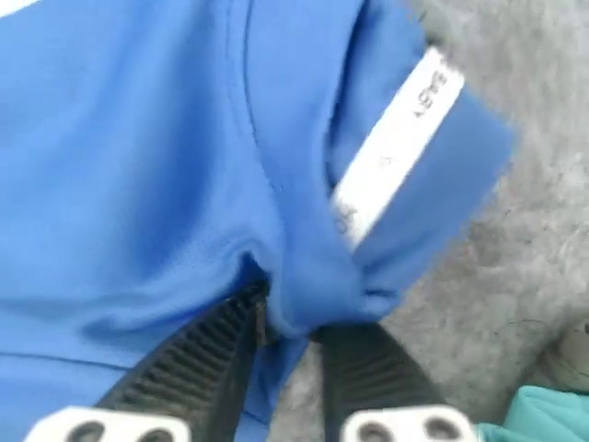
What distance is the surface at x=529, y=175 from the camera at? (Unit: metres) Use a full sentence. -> Looking through the camera, the surface at x=529, y=175 is about 0.122 m away.
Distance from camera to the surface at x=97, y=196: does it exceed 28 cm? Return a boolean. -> False
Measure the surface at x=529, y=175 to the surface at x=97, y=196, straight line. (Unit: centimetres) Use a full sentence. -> Measured point to point, the surface at x=529, y=175 and the surface at x=97, y=196 are 12.4 cm apart.
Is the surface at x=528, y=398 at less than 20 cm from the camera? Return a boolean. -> True
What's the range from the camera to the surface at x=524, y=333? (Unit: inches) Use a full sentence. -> Seen from the camera, the surface at x=524, y=333 lies at a depth of 5.2 in.
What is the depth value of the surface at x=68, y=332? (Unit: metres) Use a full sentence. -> Looking through the camera, the surface at x=68, y=332 is about 0.126 m away.
